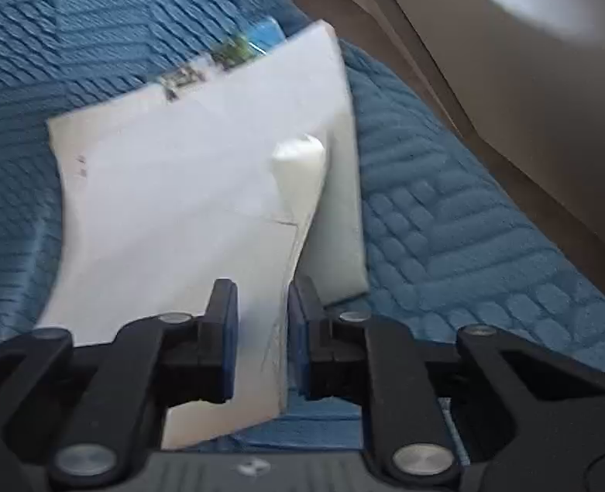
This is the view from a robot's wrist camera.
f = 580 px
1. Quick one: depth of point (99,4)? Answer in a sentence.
The depth is 12.4 in.
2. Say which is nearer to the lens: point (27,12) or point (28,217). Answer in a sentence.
The closer one is point (27,12).
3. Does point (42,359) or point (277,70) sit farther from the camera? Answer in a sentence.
That would be point (277,70).
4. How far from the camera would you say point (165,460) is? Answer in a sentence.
I'd estimate 2.4 in.
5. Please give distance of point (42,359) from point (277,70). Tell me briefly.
Looks like 10.6 in.
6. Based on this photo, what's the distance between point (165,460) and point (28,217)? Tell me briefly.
14.8 in or so.
